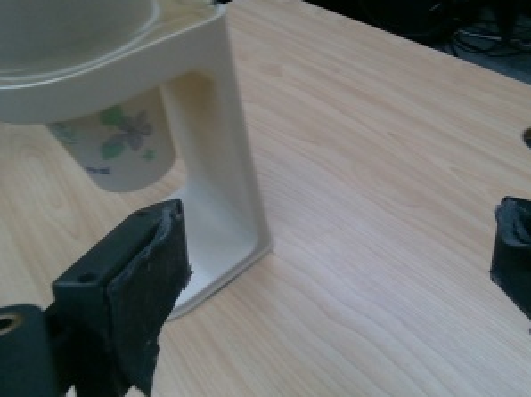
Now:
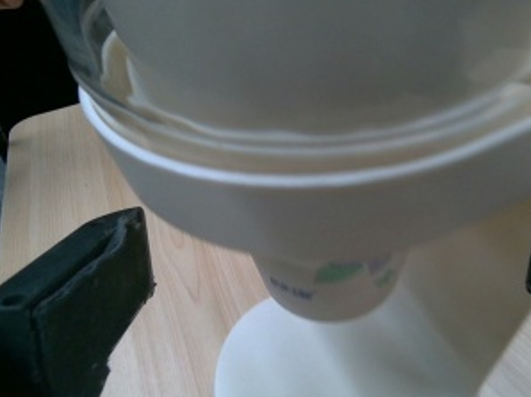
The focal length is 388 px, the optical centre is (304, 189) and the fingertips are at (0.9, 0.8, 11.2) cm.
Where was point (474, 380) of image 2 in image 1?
[252, 222]
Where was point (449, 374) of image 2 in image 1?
[236, 223]
